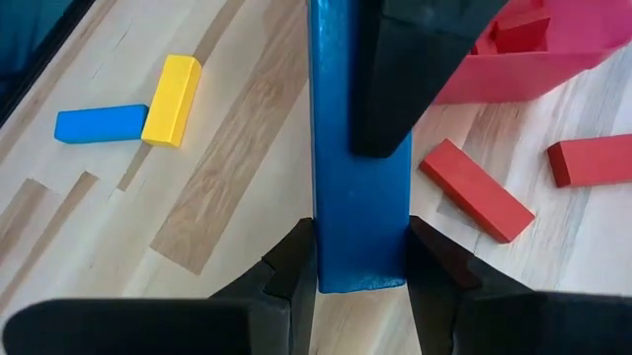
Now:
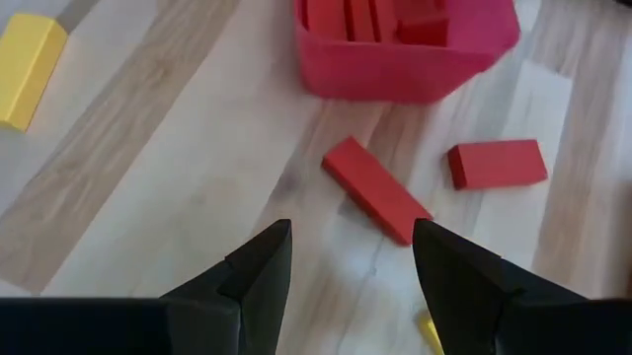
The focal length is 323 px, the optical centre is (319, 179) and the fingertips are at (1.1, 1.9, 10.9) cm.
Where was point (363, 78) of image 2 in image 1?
[460, 85]
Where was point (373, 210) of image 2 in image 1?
[471, 208]
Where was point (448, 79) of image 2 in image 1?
[548, 78]
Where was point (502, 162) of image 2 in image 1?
[612, 158]
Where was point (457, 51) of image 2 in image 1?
[559, 53]
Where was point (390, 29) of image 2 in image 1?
[486, 33]
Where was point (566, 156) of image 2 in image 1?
out of view
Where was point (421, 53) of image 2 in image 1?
[521, 60]
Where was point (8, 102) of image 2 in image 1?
[169, 127]
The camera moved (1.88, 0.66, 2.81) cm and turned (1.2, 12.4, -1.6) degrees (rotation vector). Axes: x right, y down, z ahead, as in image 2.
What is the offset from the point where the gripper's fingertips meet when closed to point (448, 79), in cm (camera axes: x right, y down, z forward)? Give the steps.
In image 1: (548, 78)
Lens distortion: small
Corrected for the turn = (548, 78) rotated by (-1.2, -12.4, 1.6) degrees = (457, 101)
Disparity in y = 101 − 79 = 22 px
Pixels from centre = 101 − 179 = -78 px
Depth = (focal length × move down − pixels from centre × move ahead) ÷ disparity = (323 × 0.66 − (-78) × 2.81) ÷ 22 = (213.18 − (-219.18)) ÷ 22 = 432.36 ÷ 22 = 19.7 cm
Right of the camera = (x − centre x) × depth ÷ focal length = (448 − 319) × 19.7 ÷ 323 = 7.9 cm
Down from the camera = (y − centre y) × depth ÷ focal length = (79 − 179) × 19.7 ÷ 323 = -6.1 cm
Offset = (right, down, depth) − fingertips = (7.9, -6.1, 19.7) − (1.1, 1.9, 10.9) = (6.8, -8.0, 8.8) cm
Between the fingers? no
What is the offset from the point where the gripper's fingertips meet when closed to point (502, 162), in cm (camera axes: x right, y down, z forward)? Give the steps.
In image 1: (612, 158)
Lens distortion: small
Corrected for the turn = (612, 158) rotated by (-1.2, -12.4, 1.6) degrees = (504, 173)
Disparity in y = 173 − 162 = 11 px
Pixels from centre = 173 − 179 = -6 px
Depth = (focal length × move down − pixels from centre × move ahead) ÷ disparity = (323 × 0.66 − (-6) × 2.81) ÷ 11 = (213.18 − (-16.86)) ÷ 11 = 230.04 ÷ 11 = 20.9 cm
Right of the camera = (x − centre x) × depth ÷ focal length = (502 − 319) × 20.9 ÷ 323 = 11.8 cm
Down from the camera = (y − centre y) × depth ÷ focal length = (162 − 179) × 20.9 ÷ 323 = -1.1 cm
Offset = (right, down, depth) − fingertips = (11.8, -1.1, 20.9) − (1.1, 1.9, 10.9) = (10.7, -3.0, 10.0) cm
Between the fingers? no
